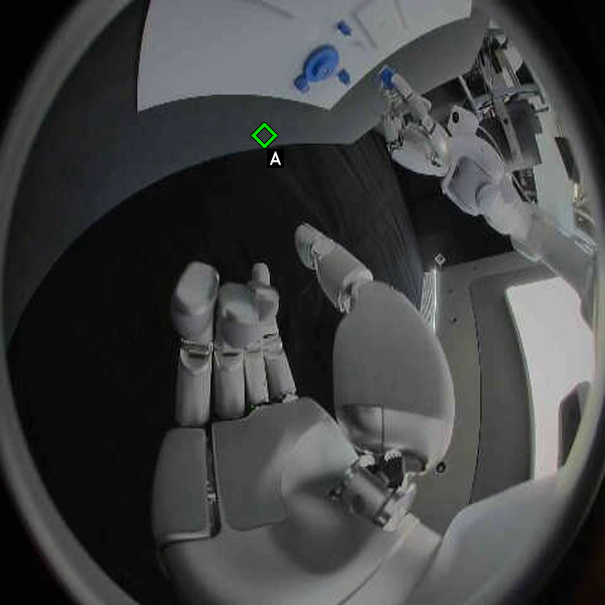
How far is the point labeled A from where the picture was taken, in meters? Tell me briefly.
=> Close to 0.299 m.
